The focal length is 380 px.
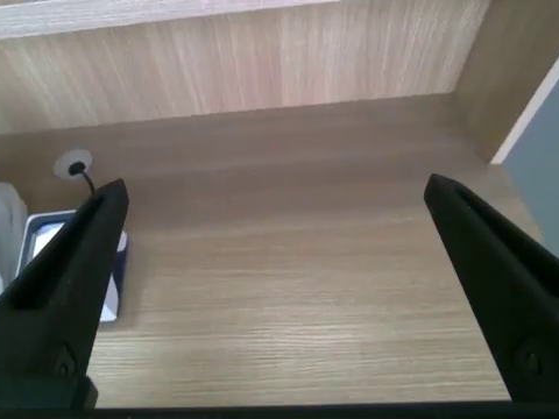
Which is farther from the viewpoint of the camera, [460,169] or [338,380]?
[460,169]

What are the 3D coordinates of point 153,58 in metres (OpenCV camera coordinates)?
(-0.159, -0.189, 0.465)

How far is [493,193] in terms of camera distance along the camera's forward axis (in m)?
0.470

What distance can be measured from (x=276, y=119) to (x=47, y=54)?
0.303m

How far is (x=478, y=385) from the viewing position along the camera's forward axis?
36.1 centimetres

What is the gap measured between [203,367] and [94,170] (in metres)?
0.302

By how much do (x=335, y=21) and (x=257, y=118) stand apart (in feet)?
0.523

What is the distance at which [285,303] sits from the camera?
39.2cm

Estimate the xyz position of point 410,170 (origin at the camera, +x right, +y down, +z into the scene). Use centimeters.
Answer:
(15.9, -4.8, 48.8)

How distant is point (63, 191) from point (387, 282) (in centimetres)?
40.8

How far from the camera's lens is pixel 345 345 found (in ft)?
1.218

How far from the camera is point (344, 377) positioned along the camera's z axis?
0.355m

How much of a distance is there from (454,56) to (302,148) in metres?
0.227

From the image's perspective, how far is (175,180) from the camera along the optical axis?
1.563 feet

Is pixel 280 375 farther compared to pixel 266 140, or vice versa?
pixel 266 140

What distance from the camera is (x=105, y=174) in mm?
489

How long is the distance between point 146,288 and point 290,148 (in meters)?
0.250

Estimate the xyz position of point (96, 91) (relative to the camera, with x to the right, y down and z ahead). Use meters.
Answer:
(-0.250, -0.161, 0.498)

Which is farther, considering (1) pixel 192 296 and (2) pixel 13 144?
(2) pixel 13 144

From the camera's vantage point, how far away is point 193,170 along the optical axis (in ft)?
1.589

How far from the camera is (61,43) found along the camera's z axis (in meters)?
0.435
